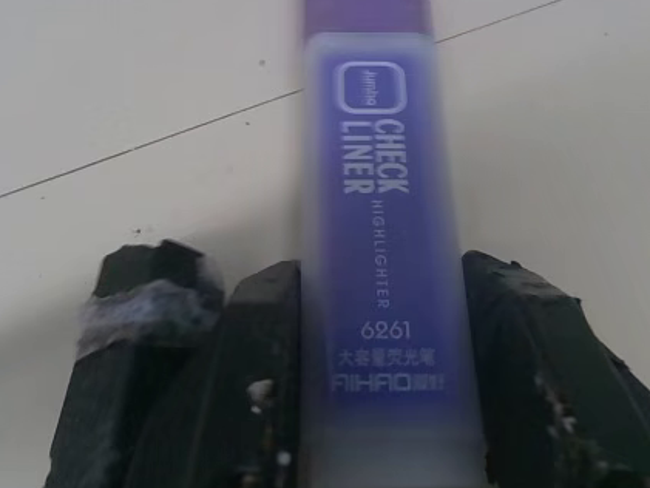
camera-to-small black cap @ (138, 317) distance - 8cm
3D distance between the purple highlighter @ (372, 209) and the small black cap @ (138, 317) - 4cm
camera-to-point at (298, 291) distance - 9cm
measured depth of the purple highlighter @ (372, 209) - 9cm
